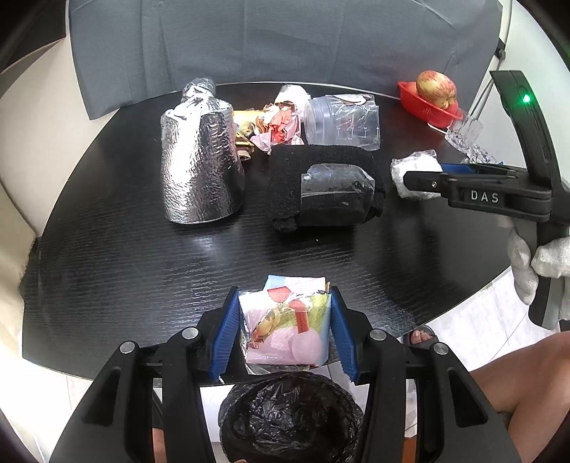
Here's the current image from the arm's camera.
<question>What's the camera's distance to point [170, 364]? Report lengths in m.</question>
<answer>It's about 0.06 m away.</answer>
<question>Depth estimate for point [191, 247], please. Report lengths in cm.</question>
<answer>Point [191, 247] sits about 15 cm away.</answer>
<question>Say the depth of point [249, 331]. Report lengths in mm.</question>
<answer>Close to 104 mm.</answer>
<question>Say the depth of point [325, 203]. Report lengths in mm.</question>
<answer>Approximately 136 mm.</answer>
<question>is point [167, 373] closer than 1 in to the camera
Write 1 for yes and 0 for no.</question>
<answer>0</answer>
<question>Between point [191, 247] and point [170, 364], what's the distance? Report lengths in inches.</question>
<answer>Roughly 4 in.</answer>
